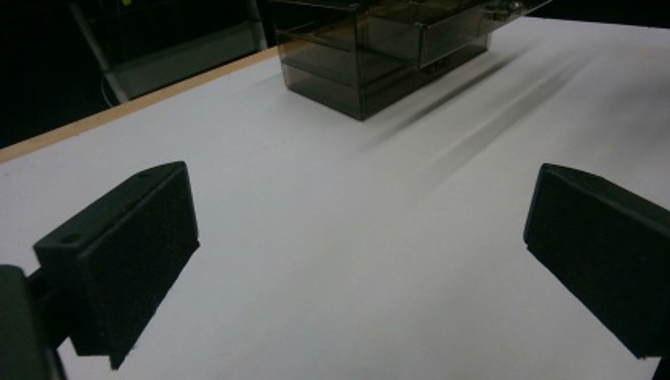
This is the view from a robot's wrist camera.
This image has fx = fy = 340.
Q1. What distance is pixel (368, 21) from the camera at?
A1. 28.6 centimeters

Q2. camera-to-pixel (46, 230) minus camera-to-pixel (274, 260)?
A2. 4.8 centimeters

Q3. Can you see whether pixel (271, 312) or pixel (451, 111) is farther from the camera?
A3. Pixel (451, 111)

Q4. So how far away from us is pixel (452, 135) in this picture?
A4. 31.1 centimeters

